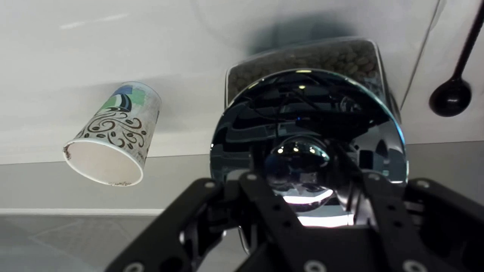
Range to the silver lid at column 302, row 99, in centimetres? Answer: Approximately 17.5 centimetres.
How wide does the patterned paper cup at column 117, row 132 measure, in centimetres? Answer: Probably around 7.7 centimetres.
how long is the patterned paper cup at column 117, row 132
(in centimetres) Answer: Around 13.0 centimetres, longest side.
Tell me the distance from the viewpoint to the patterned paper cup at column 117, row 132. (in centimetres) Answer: Depth: 29.5 centimetres.
